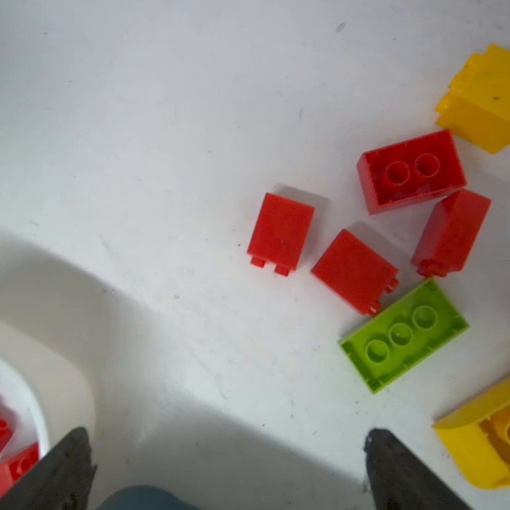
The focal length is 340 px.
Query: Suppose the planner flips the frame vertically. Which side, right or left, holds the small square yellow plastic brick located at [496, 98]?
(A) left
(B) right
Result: B
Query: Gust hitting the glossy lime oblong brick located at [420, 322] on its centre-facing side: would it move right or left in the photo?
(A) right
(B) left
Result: A
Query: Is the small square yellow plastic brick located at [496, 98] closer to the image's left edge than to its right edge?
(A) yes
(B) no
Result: B
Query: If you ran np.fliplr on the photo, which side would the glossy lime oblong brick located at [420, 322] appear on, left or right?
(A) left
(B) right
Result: A
